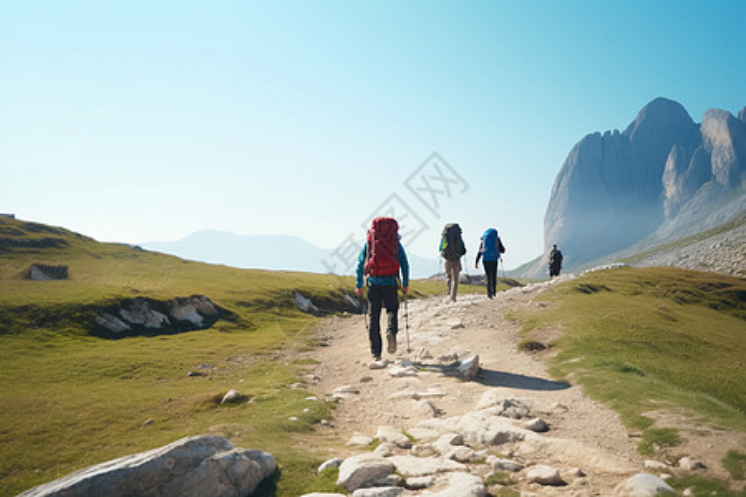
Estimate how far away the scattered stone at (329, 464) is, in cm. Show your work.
Endpoints: (317, 468), (342, 460)
Real span ~ 41.9 cm
Span in the image = sqrt((342 - 317)**2 + (468 - 460)**2) = 26 px
Focal length ~ 400 px
Depth = focal length * real span / span in the image = 400 * 41.9 / 26 = 644.6 cm
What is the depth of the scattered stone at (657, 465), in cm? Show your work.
Endpoints: (643, 463), (668, 467)
Real span ~ 37.5 cm
Span in the image = sqrt((668 - 643)**2 + (467 - 463)**2) = 25 px
Depth = focal length * real span / span in the image = 400 * 37.5 / 25 = 600.0 cm
